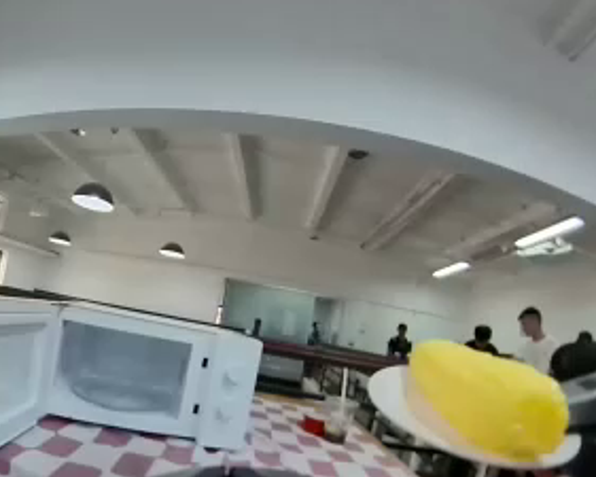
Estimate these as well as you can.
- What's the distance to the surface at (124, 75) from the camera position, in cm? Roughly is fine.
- It's roughly 174 cm from the lens.
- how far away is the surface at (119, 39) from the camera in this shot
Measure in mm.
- Looks like 1814 mm.
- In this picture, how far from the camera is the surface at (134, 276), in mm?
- 4309 mm.
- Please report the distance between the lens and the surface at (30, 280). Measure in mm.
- Depth: 3937 mm.
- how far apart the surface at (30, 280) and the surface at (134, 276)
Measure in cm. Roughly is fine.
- They're about 183 cm apart.
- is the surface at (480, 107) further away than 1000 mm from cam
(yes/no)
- yes
